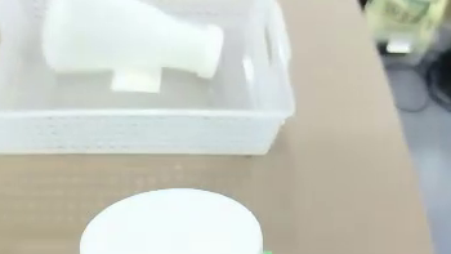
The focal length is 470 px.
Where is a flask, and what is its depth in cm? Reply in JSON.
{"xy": [126, 41], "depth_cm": 42.9}
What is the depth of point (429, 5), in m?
1.378
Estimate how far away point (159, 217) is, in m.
0.143
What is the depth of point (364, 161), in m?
0.422
